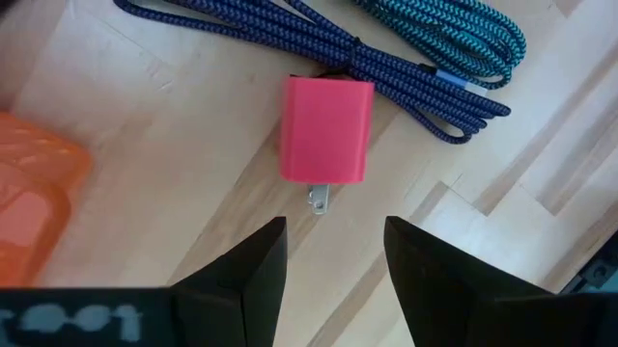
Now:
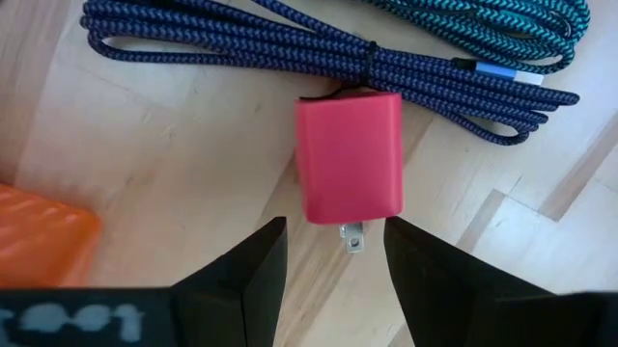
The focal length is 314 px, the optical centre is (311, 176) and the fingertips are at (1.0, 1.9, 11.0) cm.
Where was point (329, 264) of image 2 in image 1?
[295, 229]
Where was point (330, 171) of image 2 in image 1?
[309, 138]
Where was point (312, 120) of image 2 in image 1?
[300, 94]
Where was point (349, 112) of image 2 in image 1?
[331, 92]
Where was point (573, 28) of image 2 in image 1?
[512, 55]
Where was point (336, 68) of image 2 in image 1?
[324, 54]
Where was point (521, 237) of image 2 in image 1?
[457, 225]
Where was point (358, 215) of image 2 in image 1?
[326, 179]
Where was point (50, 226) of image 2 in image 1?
[39, 156]
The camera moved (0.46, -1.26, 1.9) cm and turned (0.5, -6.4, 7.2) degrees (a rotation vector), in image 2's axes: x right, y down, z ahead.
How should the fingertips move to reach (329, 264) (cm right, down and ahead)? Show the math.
Match in image 1: (295, 229)
Lens distortion: small
Without the rotation = (295, 229) rotated by (-0.5, 6.4, -7.2) degrees = (337, 231)
Shift in y = 231 - 264 = -33 px
Pixels from centre = 231 - 176 = 55 px
Depth = (focal length · move down - pixels from centre · move ahead) / shift = (314 · (-1.26) - 55 · 1.9) / (-33) = (-395.64 - 104.5) / (-33) = -500.14 / (-33) = 15.2 cm
Right of the camera = (x - centre x) · depth / focal length = (329 - 311) · 15.2 / 314 = 0.9 cm
Down from the camera = (y - centre y) · depth / focal length = (264 - 176) · 15.2 / 314 = 4.3 cm
Offset = (right, down, depth) - fingertips = (0.9, 4.3, 15.2) - (1.0, 1.9, 11.0) = (-0.1, 2.4, 4.2) cm
If I closed now, would that point be between the fingertips? no
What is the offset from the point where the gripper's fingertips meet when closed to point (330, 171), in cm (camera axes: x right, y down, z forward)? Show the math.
Match in image 1: (309, 138)
Lens distortion: small
Without the rotation = (309, 138) rotated by (-0.5, 6.4, -7.2) degrees = (339, 139)
Shift in y = 139 - 171 = -32 px
Pixels from centre = 139 - 176 = -37 px
Depth = (focal length · move down - pixels from centre · move ahead) / shift = (314 · (-1.26) - (-37) · 1.9) / (-32) = (-395.64 - (-70.3)) / (-32) = -325.34 / (-32) = 10.2 cm
Right of the camera = (x - centre x) · depth / focal length = (330 - 311) · 10.2 / 314 = 0.6 cm
Down from the camera = (y - centre y) · depth / focal length = (171 - 176) · 10.2 / 314 = -0.2 cm
Offset = (right, down, depth) - fingertips = (0.6, -0.2, 10.2) - (1.0, 1.9, 11.0) = (-0.4, -2.1, -0.8) cm
If I closed now, would that point be between the fingertips? no
